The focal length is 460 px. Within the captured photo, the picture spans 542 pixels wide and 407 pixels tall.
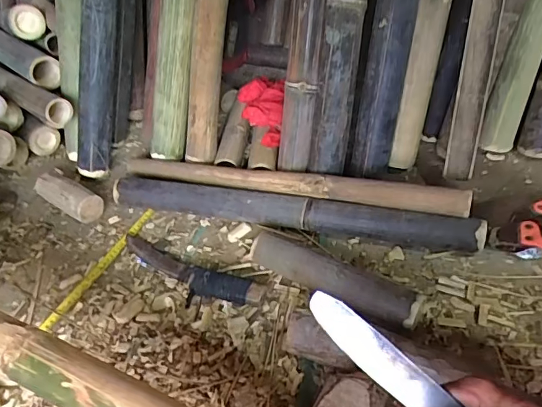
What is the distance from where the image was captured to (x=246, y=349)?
662mm

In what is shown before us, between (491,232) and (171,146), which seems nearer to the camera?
(491,232)

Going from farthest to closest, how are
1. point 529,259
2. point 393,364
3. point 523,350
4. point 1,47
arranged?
1. point 1,47
2. point 529,259
3. point 523,350
4. point 393,364

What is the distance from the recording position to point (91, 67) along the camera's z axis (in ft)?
2.863

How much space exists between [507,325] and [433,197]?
202 mm

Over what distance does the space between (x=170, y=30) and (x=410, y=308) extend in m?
0.660

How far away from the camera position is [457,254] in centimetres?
74.3

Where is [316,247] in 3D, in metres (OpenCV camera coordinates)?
(0.077, 0.074, 0.792)

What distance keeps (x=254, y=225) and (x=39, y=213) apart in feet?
1.463

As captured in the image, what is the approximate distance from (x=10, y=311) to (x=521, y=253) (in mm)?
815

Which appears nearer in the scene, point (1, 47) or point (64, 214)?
point (64, 214)

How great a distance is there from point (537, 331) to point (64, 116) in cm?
87.7

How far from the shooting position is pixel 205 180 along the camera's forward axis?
2.889ft

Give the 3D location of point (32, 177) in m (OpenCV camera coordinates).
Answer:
(-0.529, -0.057, 1.010)

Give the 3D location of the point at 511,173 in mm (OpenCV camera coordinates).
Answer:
(445, -56, 878)

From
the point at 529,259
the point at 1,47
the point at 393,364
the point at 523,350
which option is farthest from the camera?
the point at 1,47

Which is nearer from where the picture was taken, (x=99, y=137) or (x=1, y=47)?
(x=99, y=137)

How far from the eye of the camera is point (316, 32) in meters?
0.789

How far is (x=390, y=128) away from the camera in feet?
2.780

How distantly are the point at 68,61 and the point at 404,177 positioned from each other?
2.323ft

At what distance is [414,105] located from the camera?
0.878m

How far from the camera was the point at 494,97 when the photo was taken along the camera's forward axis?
875mm

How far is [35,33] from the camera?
1005mm
